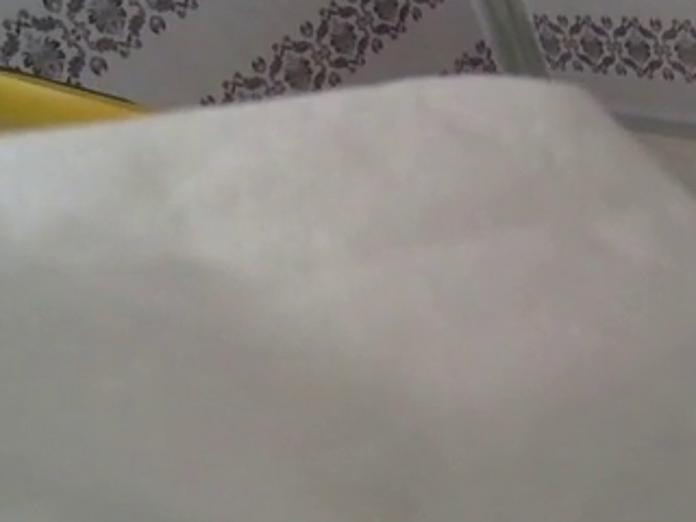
Operator: Point <233, 64> or point <9, 22>, which one's closer?
Robot: Point <9, 22>
Operator: Distance, point <668, 7> to point <333, 3>, in cm?
Robot: Approx. 31.7 cm
Operator: What's nearer the camera in this picture, point <668, 7> or point <429, 27>?
Robot: Point <668, 7>
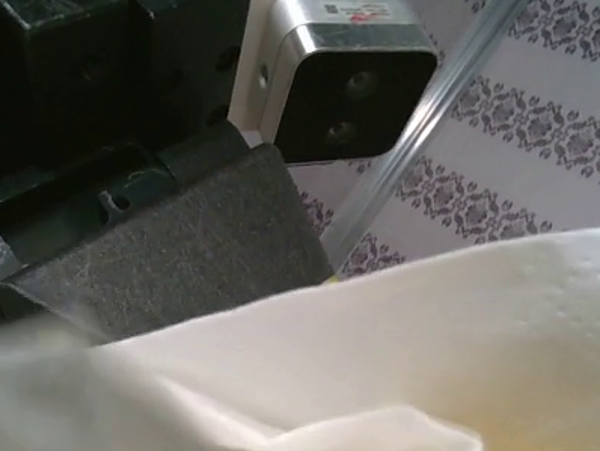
Operator: Point <235, 141> or point <504, 217>, which one's closer?
Robot: Point <235, 141>
Operator: Distance, point <53, 86> to point <235, 141>, in cm?
Robot: Approx. 3.8 cm
Operator: What's nearer the camera in this picture, point <339, 171> or point <38, 116>?
Robot: Point <38, 116>
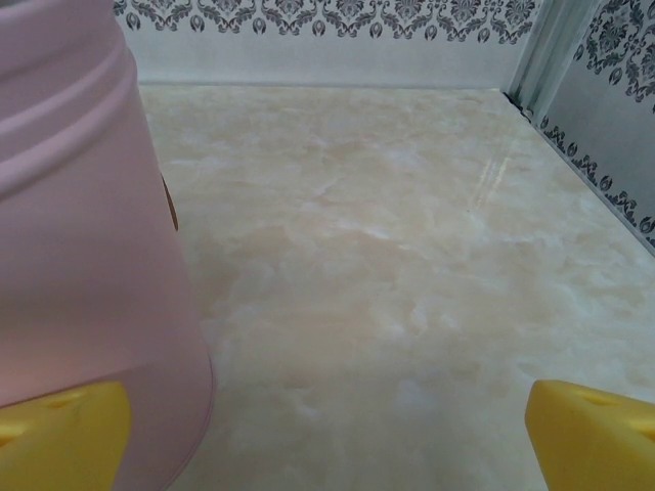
Operator: Point <178, 371> or point <108, 356>, which one's closer?
Robot: Point <108, 356>
Operator: Distance, point <31, 360> to point <442, 363>, in cm?
Robot: Approx. 16.8 cm
Operator: What's nearer the camera in this picture, point <442, 363> or point <467, 79>?
Robot: Point <442, 363>
